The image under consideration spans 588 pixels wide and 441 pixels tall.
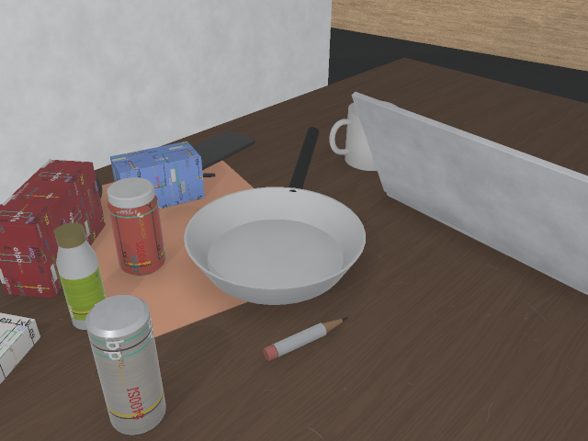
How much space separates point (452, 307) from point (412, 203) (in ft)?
0.756

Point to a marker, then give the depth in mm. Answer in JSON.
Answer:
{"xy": [299, 339], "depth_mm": 613}

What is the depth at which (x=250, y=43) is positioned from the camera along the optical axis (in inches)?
59.28

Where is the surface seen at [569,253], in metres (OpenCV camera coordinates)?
(0.331, 0.039, 0.665)

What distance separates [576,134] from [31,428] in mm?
1090

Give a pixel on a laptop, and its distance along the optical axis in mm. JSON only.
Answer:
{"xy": [482, 189], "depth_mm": 695}

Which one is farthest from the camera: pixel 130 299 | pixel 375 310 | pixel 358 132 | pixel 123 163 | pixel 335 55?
pixel 335 55

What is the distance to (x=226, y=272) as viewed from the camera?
2.378 ft

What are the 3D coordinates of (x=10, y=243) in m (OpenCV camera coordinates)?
(-0.330, 0.027, 0.643)

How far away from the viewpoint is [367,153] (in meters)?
0.965

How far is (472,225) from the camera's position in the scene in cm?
78.3

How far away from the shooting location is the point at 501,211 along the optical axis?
0.703m

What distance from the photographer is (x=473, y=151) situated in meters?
0.648

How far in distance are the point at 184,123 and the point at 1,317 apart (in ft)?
2.974

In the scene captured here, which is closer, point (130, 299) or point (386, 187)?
point (130, 299)

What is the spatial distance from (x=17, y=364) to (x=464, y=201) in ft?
1.903

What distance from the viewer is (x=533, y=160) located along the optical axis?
1.928 feet

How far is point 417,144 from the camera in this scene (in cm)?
72.6

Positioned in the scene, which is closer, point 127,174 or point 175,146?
point 127,174
